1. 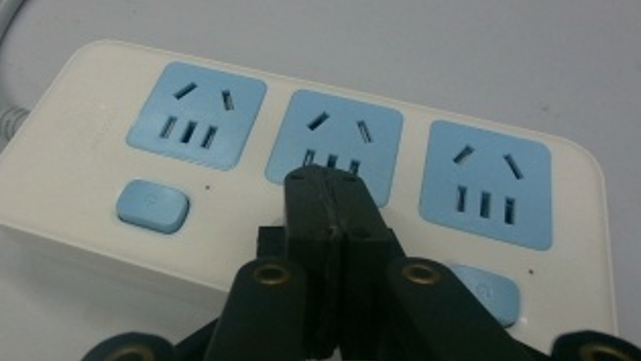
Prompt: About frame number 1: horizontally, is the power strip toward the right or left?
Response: left

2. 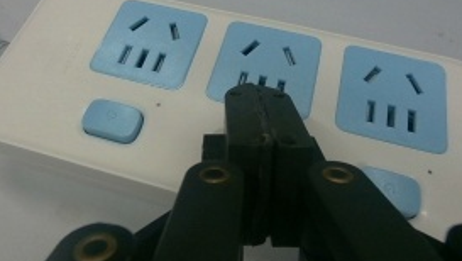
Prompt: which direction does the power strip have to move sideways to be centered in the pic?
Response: right

